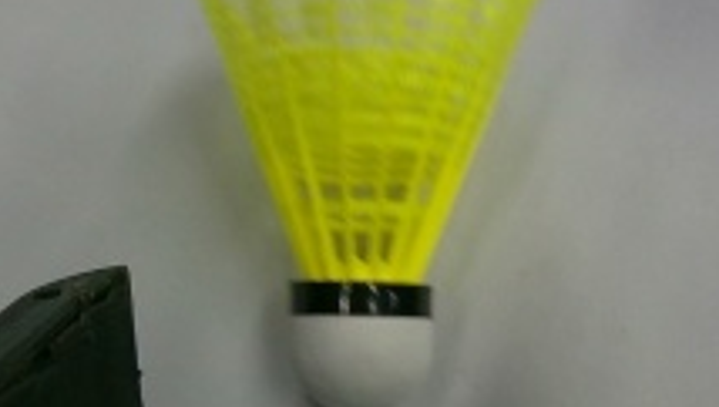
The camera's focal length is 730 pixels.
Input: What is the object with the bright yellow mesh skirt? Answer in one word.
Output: Shuttlecock
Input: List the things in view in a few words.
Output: Shuttlecock, dark gripper finger, pale grey surface
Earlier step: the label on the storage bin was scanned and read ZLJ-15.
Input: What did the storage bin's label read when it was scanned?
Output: The storage bin's label read ZLJ-15.
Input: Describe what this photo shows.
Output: A yellow shuttlecock with a white rounded base and a black band lies on a plain pale grey surface. A dark gripper finger pokes in at the lower left. The picture is a little blurry.
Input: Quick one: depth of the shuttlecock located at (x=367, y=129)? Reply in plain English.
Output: Relative to the camera, the shuttlecock located at (x=367, y=129) sits at a depth of 12.1 cm.
